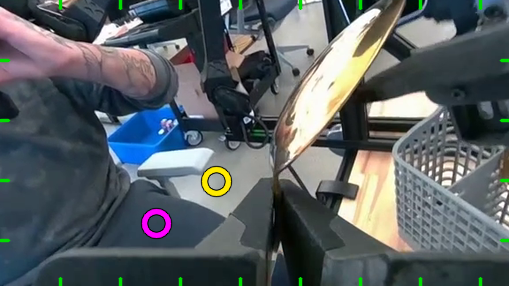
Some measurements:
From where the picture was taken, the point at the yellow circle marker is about 172.7 cm away.
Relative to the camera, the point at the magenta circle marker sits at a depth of 61.1 cm.
